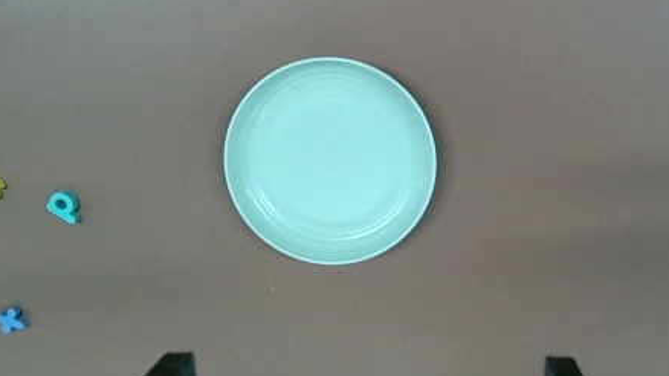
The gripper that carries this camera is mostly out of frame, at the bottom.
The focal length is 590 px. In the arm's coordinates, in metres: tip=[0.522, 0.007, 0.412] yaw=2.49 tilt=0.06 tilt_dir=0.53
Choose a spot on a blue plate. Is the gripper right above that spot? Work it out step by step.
Blue plate: at (330, 156)
Going straight down, the gripper lands at: (409, 143)
Error right in the image ≈ -0.077 m
Error up in the image ≈ -0.013 m
Image right, in the arm's axes = (cos(yaw), sin(yaw)) = (cos(2.49), sin(2.49)) = (-0.795, 0.606)
Image up, in the arm's axes = (-sin(yaw), cos(yaw)) = (-0.606, -0.795)
Move = error right · image right + error up · image up = -0.077 · (-0.795, 0.606) + (-0.013) · (-0.606, -0.795) = (0.069, -0.036) m
Target = tip + move = (0.522, 0.007) + (0.069, -0.036) = (0.591, -0.029) m
Distance to move = √(0.069² + (-0.036)²) = 0.078 m
Lined up (within 0.02 m)? 0.078 ≥ 0.02, so no
